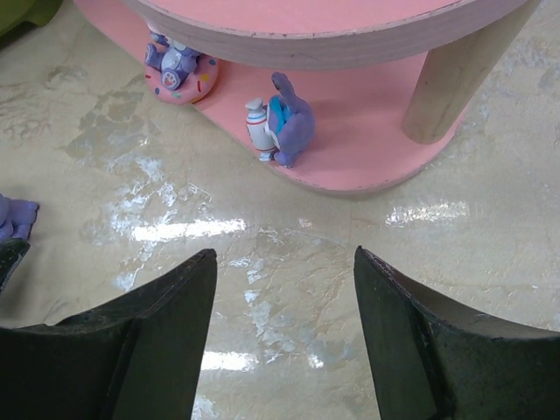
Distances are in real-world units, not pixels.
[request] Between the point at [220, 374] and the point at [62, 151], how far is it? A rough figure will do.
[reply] Somewhere around 25 centimetres.
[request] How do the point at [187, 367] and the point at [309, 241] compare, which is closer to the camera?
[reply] That would be the point at [187, 367].
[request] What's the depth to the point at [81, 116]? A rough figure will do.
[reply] That's 32 centimetres.
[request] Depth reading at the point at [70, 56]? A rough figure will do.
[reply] It's about 34 centimetres away.
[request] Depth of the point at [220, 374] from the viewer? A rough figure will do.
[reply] It's about 26 centimetres away.
